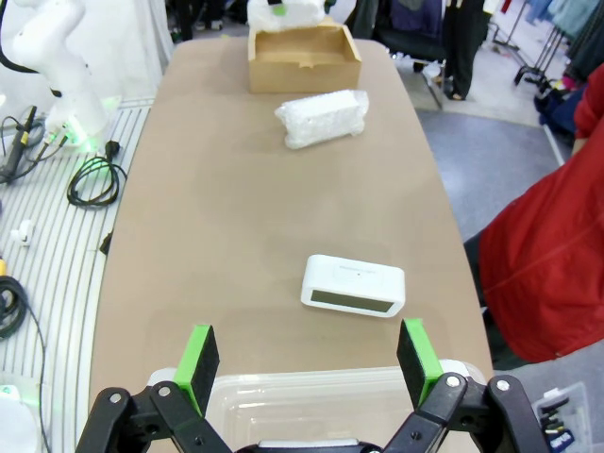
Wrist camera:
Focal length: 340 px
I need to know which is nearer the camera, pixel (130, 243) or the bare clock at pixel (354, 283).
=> Pretty sure it's the bare clock at pixel (354, 283).
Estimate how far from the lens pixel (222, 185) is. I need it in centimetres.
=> I'd estimate 58.6 centimetres.
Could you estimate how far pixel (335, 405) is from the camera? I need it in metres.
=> It's about 0.421 metres away.
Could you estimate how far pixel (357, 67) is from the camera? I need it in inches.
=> Somewhere near 26.6 inches.
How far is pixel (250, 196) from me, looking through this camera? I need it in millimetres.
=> About 576 millimetres from the camera.
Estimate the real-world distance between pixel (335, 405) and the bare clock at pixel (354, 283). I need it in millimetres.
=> Roughly 169 millimetres in a straight line.
